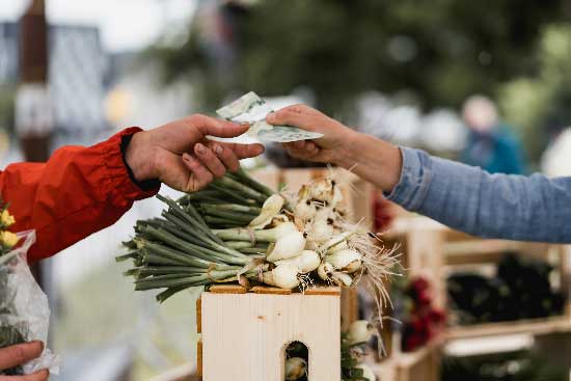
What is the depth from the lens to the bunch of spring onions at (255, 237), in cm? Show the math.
Edges: (117, 258), (396, 258)
Physical span parallel to the image plane ≈ 36.6 cm
Span in the image = 396 - 117 = 279 px
Focal length ≈ 1430 px
Distance from the camera = focal length × physical span / span in the image = 1430 × 36.6 / 279 = 187.6 cm
